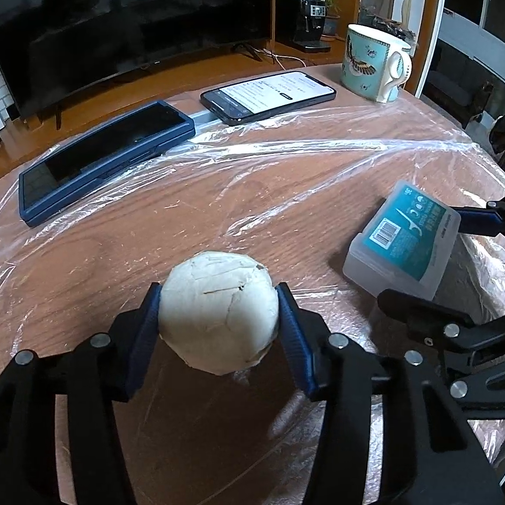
Query: If the white paper ball at (219,301) is ranked as less distant from the camera than the blue-cased tablet at (137,136), is that ranking correct or wrong?
Result: correct
Query: From the viewpoint of someone standing in front of the camera but facing away from the lens, on which side, right or left, does the blue-cased tablet at (137,136) sit relative to the phone at (262,97)?
Result: left
Query: Reading the scene right to left like a line of text, which comes first, the blue-cased tablet at (137,136) or the phone at (262,97)?
Result: the phone
Query: Trimming the image from the top edge downward, which of the white paper ball at (219,301) or the blue-cased tablet at (137,136) stays visible longer?
Result: the white paper ball
